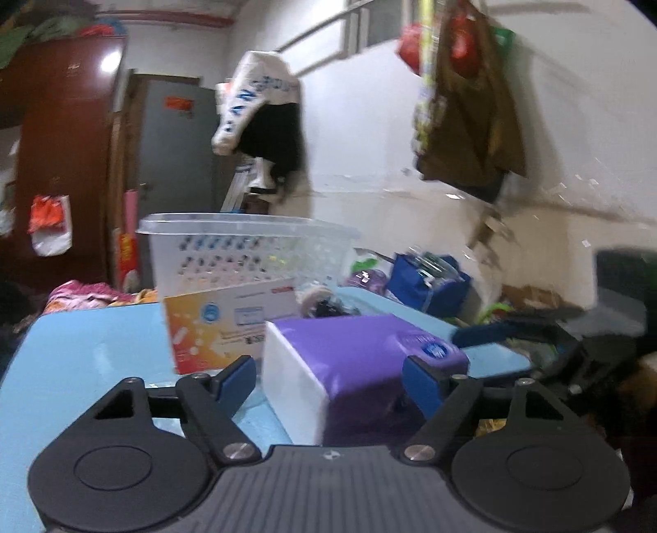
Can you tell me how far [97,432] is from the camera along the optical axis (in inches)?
2.00

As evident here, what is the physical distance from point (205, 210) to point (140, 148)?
882 millimetres

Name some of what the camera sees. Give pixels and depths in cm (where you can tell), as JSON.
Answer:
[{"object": "clear perforated basket", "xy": [245, 249]}, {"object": "purple tissue pack", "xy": [361, 361], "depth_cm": 17.4}, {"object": "light blue table", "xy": [94, 352], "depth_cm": 24.7}]

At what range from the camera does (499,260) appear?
0.792 m

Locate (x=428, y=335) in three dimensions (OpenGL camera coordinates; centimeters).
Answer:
(7.5, -3.3, -21.9)

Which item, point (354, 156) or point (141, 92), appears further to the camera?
point (141, 92)

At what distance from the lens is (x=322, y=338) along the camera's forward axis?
197mm

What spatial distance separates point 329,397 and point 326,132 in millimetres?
1428

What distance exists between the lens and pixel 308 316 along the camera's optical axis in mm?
303

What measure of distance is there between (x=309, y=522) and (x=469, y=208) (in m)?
0.972

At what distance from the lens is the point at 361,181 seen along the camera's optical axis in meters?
1.197

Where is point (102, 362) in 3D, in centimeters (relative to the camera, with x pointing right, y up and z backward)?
(-22.5, -7.1, -23.6)

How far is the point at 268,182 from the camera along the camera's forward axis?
1.516 metres

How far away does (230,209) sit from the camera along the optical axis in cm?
197.3

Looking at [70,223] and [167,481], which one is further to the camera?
[70,223]

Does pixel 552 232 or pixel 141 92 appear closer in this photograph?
pixel 552 232

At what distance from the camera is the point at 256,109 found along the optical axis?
1183 mm
